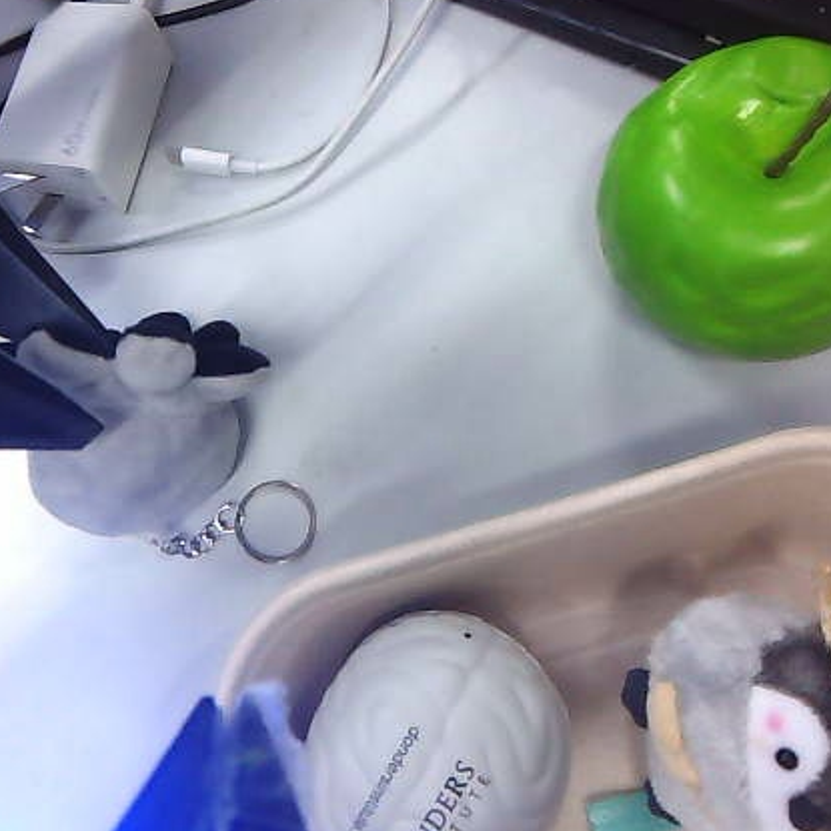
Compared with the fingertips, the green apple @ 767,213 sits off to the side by 111 millimeters to the right.
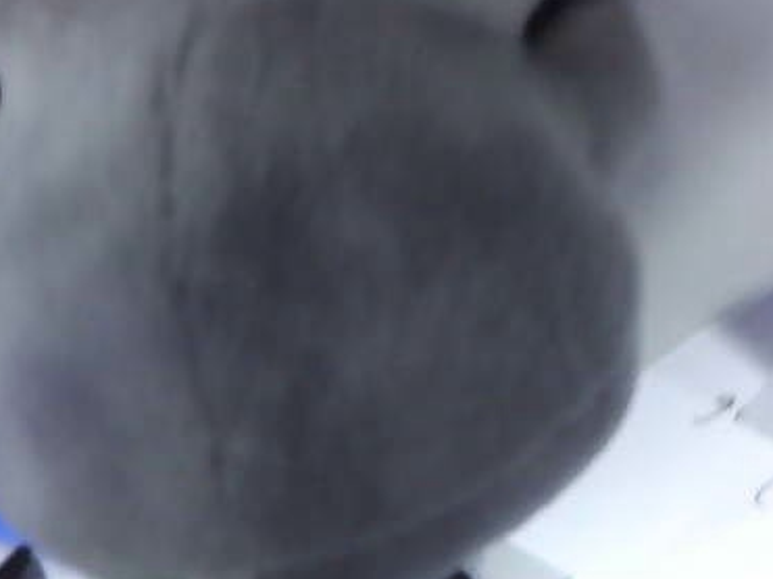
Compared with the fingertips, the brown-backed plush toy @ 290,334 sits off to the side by 7 millimeters to the right.
